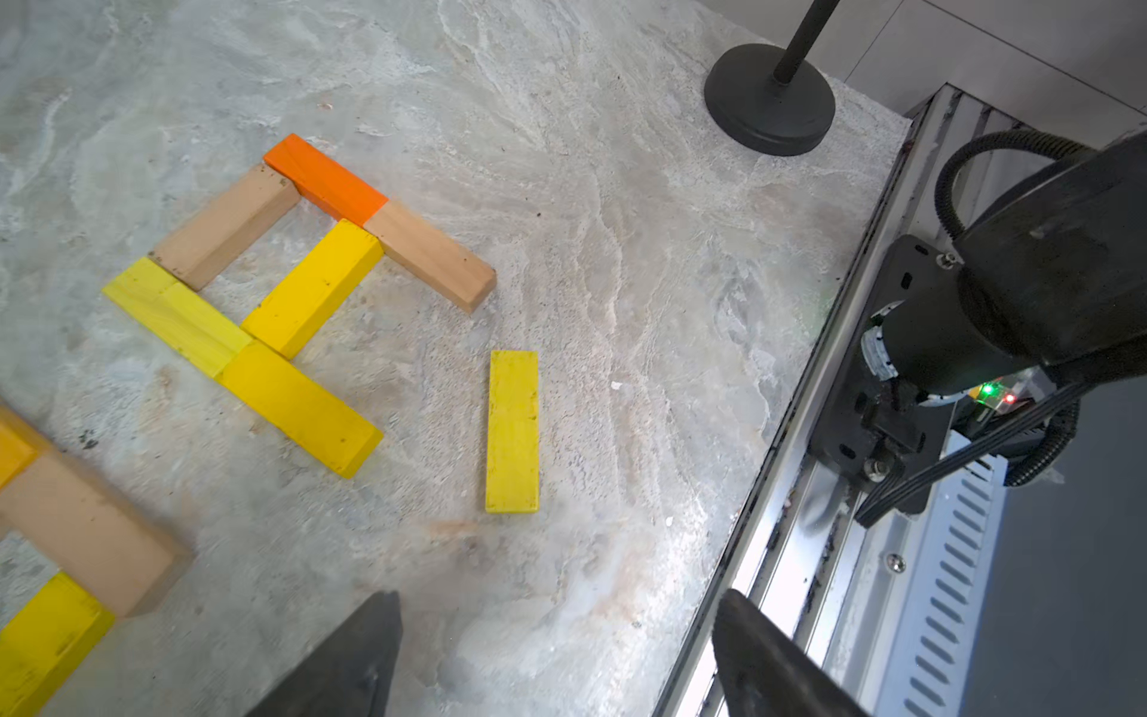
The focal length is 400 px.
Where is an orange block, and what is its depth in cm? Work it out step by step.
Pixel: (328, 185)
Edge pixels: (310, 200), (336, 163)
Span in the image = sqrt((336 - 310)^2 + (200 - 163)^2) = 45 px
Real span ≈ 3.1 cm
Distance = focal length * real span / span in the image = 400 * 3.1 / 45 = 27.6 cm
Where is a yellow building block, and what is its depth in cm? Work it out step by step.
Pixel: (269, 384)
Edge pixels: (235, 357), (365, 458)
Span in the image = sqrt((365 - 235)^2 + (458 - 357)^2) = 165 px
Real span ≈ 9.3 cm
Distance = focal length * real span / span in the image = 400 * 9.3 / 165 = 22.5 cm
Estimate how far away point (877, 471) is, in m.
0.237
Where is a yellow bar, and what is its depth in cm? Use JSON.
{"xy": [145, 290], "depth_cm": 23.3}
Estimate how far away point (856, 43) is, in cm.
43.1
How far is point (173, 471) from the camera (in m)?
0.215
